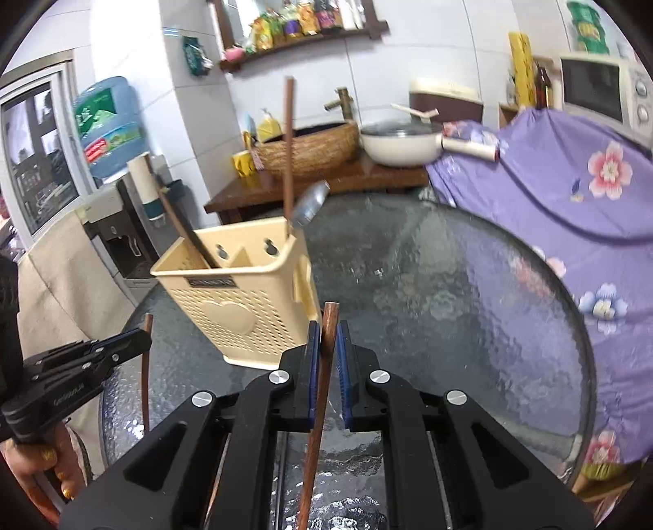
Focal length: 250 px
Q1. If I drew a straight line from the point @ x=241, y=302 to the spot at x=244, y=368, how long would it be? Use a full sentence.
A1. distance from the point @ x=241, y=302 to the spot at x=244, y=368 is roughly 13cm

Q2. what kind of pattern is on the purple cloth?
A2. it has a floral print with pink and pale blue or white flowers.

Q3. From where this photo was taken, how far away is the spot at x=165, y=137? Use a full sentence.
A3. The distance from the camera to the spot at x=165, y=137 is 74cm.

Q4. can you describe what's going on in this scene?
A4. a black gripper is holding a thin brown stick over a round glass table, with a hand visible at the lower left. a plastic basket with utensils sits on the table. behind it there's a wooden shelf with a pan and a woven basket, plus a microwave and a floral cloth.

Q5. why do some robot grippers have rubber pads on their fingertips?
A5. the rubber adds friction so objects are less likely to slip out.

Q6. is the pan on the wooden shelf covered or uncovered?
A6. covered with a lid

